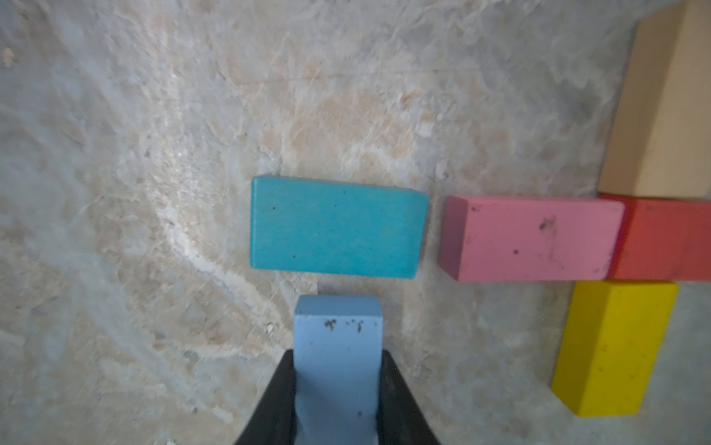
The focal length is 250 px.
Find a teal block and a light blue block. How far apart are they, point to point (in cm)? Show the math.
Teal block: at (338, 227), depth: about 8.6 cm
Light blue block: at (338, 328), depth: about 8.0 cm
Offset across the image: about 3.0 cm
Depth offset = 8.6 - 8.0 = 0.6 cm
Straight-line distance = sqrt(offset across the image^2 + depth offset^2) = sqrt(3.0^2 + 0.6^2) = 3.1 cm
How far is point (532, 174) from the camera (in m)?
0.103
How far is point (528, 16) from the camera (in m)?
0.090
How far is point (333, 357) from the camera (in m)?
0.080
